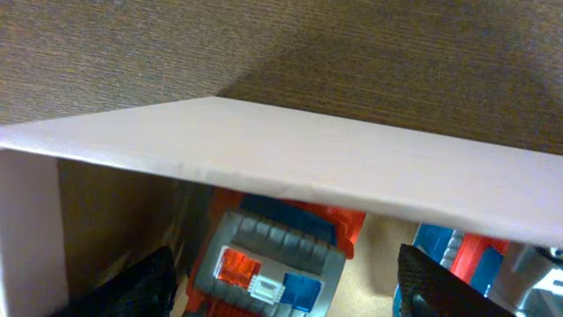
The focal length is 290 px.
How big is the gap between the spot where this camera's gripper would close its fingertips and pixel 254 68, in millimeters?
88

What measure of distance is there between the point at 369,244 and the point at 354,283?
0.084ft

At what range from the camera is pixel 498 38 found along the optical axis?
12.1 cm

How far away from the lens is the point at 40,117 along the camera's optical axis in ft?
0.51

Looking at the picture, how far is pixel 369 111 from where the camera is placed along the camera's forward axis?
0.441ft

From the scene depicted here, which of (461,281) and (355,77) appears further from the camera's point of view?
(355,77)

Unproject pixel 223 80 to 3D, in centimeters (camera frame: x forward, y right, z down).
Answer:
(13.8, -2.7, -3.7)

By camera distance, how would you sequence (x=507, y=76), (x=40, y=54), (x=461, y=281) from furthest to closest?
(x=40, y=54) → (x=507, y=76) → (x=461, y=281)

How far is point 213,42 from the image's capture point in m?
0.13

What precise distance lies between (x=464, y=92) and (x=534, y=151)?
44mm

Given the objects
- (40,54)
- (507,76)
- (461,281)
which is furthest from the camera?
(40,54)

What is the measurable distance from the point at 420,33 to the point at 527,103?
58 mm

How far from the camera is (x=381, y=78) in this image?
13.0cm

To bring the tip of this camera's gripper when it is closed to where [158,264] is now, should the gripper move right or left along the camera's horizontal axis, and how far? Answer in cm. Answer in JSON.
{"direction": "left", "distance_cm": 3.5}

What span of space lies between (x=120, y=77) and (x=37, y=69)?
0.05m

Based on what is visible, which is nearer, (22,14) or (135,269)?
(135,269)

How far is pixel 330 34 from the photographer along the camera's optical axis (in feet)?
0.42

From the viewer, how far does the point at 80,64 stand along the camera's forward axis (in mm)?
144

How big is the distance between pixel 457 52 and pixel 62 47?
0.19m

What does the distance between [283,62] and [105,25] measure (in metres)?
0.09

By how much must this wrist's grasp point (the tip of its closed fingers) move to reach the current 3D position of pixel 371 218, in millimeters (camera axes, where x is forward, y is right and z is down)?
(52, 48, -3)

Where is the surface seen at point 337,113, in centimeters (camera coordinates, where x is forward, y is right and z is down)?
(13.6, 2.8, -2.1)

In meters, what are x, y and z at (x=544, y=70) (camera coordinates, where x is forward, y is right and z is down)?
(0.122, 0.115, -0.038)

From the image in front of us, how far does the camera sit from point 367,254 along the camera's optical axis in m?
0.15

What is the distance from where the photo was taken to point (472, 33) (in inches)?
4.78

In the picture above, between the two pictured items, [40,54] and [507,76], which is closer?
[507,76]

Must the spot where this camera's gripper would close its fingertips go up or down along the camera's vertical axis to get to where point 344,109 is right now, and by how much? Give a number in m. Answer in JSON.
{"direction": "up", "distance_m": 0.057}
